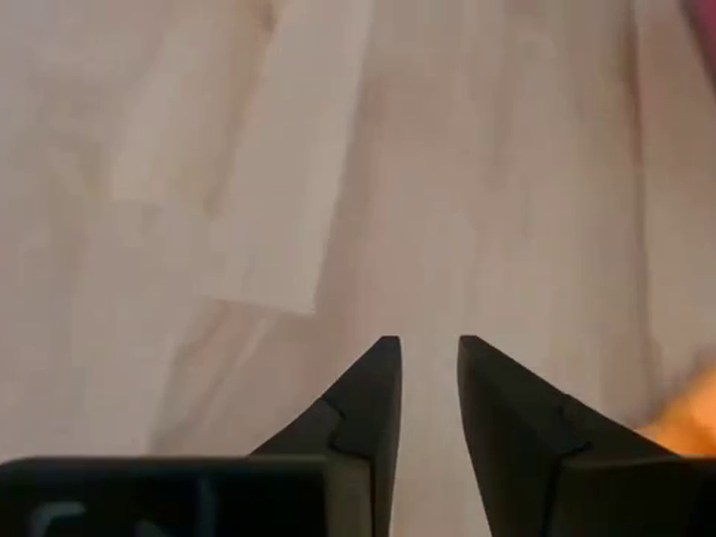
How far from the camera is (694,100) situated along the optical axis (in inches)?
9.29

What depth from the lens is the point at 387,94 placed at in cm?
22.6

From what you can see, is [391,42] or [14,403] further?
[391,42]

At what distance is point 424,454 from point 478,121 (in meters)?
0.148

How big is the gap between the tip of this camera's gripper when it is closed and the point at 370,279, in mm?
89

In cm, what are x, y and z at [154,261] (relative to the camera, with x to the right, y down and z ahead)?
(-7.8, -0.3, 19.2)

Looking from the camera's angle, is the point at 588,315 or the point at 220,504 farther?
the point at 588,315

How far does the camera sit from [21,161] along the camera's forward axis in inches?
7.99

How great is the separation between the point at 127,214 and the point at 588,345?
0.192 m

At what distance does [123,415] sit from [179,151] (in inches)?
4.20

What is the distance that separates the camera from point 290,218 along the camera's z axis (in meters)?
0.202

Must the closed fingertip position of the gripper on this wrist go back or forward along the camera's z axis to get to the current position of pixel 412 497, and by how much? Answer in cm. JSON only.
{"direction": "forward", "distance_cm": 6.0}

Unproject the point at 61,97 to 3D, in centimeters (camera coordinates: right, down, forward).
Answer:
(-12.6, -7.3, 21.4)

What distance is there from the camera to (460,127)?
222 millimetres

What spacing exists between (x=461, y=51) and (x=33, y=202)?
0.656 feet

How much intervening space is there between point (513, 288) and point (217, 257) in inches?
4.73

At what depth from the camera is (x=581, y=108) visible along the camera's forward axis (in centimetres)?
23.0

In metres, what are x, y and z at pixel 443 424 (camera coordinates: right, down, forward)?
(0.032, 0.058, 0.177)

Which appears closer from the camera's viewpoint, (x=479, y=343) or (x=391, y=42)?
(x=479, y=343)

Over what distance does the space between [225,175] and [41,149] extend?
75mm

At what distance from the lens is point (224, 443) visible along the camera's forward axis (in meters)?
0.171

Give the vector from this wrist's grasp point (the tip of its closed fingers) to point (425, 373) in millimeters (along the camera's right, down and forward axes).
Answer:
(8, 21, 75)

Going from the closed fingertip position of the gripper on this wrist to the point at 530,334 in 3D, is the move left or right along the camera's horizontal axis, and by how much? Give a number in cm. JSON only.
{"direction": "right", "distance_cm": 5.2}

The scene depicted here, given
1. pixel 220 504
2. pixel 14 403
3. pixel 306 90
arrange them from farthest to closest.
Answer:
pixel 306 90 > pixel 14 403 > pixel 220 504

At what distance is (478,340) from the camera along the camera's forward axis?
101 mm

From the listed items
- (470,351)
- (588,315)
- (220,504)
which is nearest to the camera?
(220,504)

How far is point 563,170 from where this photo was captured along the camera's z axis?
21.8 cm
